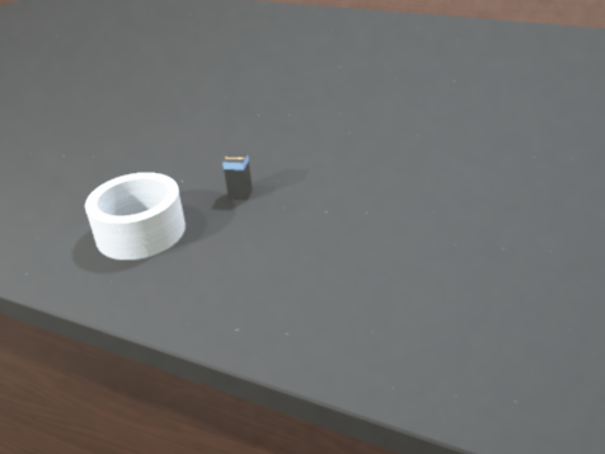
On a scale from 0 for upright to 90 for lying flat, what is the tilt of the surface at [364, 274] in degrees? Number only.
90
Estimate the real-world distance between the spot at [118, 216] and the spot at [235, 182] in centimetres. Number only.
14.6
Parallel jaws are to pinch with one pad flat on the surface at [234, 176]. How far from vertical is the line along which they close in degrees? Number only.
90
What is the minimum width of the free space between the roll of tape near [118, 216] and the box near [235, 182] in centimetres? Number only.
6.0
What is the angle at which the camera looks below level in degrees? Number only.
36
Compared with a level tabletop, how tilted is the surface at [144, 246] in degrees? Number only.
90
